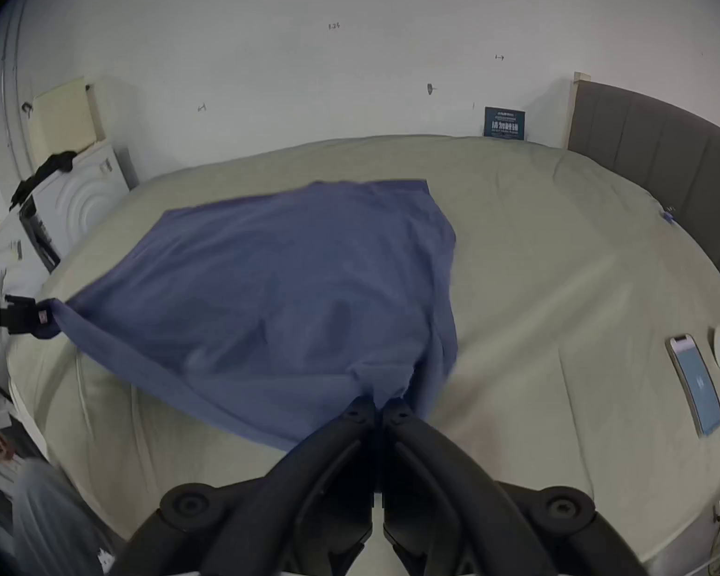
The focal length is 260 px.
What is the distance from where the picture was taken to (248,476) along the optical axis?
0.533 feet

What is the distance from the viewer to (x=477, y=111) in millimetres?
811

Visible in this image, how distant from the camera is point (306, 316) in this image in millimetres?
200

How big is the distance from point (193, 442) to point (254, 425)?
0.094 meters

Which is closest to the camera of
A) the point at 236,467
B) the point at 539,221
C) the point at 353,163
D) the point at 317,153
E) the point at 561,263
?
the point at 236,467

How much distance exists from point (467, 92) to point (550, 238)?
81.0 centimetres

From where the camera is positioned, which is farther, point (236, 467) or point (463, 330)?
point (463, 330)

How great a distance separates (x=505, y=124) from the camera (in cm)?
82.1

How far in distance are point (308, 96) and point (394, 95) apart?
0.337 meters

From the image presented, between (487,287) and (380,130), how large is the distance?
2.959 feet

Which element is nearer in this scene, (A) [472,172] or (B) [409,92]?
(A) [472,172]

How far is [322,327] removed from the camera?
191mm

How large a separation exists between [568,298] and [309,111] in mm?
1066

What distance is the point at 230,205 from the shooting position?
350 mm

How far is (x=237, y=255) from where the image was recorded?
269 millimetres

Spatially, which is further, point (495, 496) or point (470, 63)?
point (470, 63)

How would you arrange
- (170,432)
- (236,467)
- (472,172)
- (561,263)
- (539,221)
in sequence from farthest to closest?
1. (472,172)
2. (539,221)
3. (561,263)
4. (170,432)
5. (236,467)

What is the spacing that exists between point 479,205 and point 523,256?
14.1cm

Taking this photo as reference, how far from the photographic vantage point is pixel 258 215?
0.309 m

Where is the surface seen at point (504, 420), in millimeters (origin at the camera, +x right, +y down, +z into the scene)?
(116, 110, 177)

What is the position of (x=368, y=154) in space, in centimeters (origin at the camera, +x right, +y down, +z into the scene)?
(2.0, -38.0, 69.1)

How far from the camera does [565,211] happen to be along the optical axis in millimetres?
372

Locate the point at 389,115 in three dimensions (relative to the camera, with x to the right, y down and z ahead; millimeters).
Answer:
(103, -668, 880)
